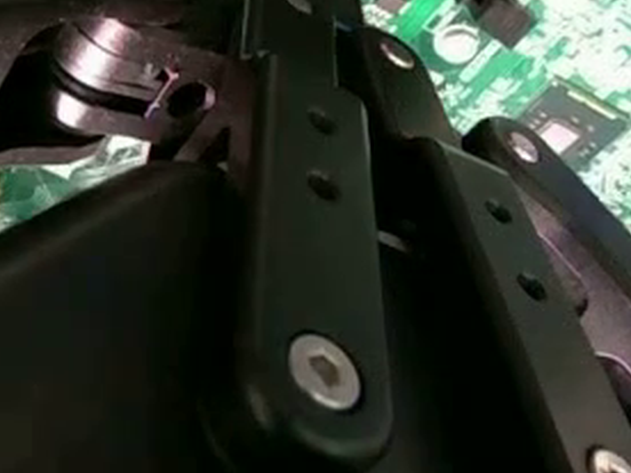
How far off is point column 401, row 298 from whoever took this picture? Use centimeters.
9.8
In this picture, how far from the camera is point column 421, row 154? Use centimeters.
11.1
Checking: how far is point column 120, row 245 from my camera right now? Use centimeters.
8.0
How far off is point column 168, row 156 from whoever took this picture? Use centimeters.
12.2
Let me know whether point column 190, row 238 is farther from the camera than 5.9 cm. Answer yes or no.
yes
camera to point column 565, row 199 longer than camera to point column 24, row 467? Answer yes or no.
yes
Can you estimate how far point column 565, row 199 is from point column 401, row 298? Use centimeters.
4.0
